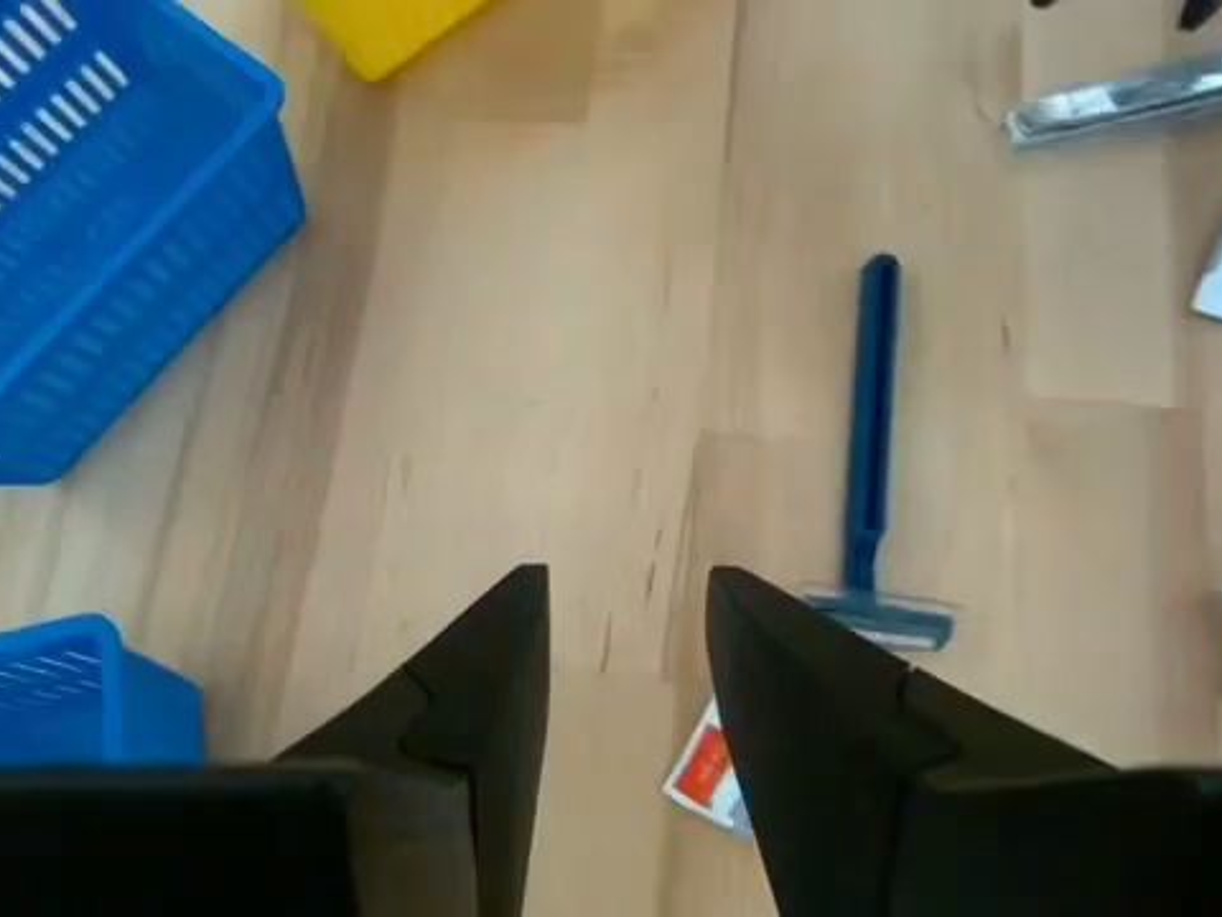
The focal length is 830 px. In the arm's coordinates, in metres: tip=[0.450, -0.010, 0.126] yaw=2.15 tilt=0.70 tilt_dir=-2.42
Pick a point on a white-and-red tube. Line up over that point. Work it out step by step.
White-and-red tube: pixel (698, 767)
Going straight down, the gripper lands at: (650, 688)
Offset right in the picture ≈ 0.012 m
Offset up in the picture ≈ -0.021 m
Picture right, in the arm's axes = (cos(yaw), sin(yaw)) = (cos(2.15), sin(2.15)) = (-0.547, 0.837)
Picture up, in the arm's axes = (-sin(yaw), cos(yaw)) = (-0.837, -0.547)
Move = offset right × picture right + offset up × picture up = 0.012 × (-0.547, 0.837) + (-0.021) × (-0.837, -0.547) = (0.011, 0.022) m
Goal = tip + move = (0.450, -0.010) + (0.011, 0.022) = (0.461, 0.012) m
Distance to move = √(0.011² + 0.022²) = 0.025 m
Lined up before the move (within 0.02 m)? 0.025 ≥ 0.02, so no
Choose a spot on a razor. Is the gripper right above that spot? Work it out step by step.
Razor: pixel (871, 431)
Going straight down, the gripper lands at: (650, 688)
Offset right in the picture ≈ 0.065 m
Offset up in the picture ≈ 0.070 m
Picture right, in the arm's axes = (cos(yaw), sin(yaw)) = (cos(2.15), sin(2.15)) = (-0.547, 0.837)
Picture up, in the arm's axes = (-sin(yaw), cos(yaw)) = (-0.837, -0.547)
Move = offset right × picture right + offset up × picture up = 0.065 × (-0.547, 0.837) + 0.070 × (-0.837, -0.547) = (-0.094, 0.016) m
Goal = tip + move = (0.450, -0.010) + (-0.094, 0.016) = (0.356, 0.006) m
Distance to move = √((-0.094)² + 0.016²) = 0.095 m
Lined up (within 0.02 m)? 0.095 ≥ 0.02, so no
